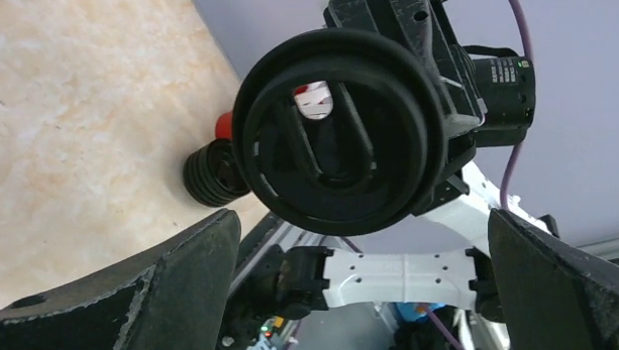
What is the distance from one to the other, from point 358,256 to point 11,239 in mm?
382

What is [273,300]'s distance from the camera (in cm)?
61.9

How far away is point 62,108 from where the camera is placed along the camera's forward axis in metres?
0.545

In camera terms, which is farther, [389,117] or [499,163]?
[499,163]

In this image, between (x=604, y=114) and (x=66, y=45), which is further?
(x=604, y=114)

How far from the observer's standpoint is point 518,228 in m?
0.115

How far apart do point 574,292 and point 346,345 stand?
2.606 feet

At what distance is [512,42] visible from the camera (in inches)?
26.43

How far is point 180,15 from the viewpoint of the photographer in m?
0.747

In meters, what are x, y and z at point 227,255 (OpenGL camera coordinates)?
(-0.025, -0.025, -0.141)

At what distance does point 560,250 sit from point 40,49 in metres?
0.607

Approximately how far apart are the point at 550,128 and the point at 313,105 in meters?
0.675

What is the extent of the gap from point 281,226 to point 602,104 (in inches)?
22.69

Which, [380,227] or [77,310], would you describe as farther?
[380,227]

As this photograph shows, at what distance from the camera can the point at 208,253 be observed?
124 mm

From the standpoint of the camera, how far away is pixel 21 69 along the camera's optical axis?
1.711ft

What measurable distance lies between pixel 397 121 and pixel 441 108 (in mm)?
18

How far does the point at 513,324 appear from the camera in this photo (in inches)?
4.61

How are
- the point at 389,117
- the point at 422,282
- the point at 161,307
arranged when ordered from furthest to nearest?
the point at 422,282 > the point at 389,117 > the point at 161,307

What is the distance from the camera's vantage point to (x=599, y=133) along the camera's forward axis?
673 millimetres

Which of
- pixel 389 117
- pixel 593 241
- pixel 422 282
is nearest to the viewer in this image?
pixel 389 117

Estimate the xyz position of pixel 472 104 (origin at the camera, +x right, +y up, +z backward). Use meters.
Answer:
(0.091, 0.040, -0.236)

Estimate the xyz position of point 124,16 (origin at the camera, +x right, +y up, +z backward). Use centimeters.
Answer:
(-26.5, 23.0, -65.6)
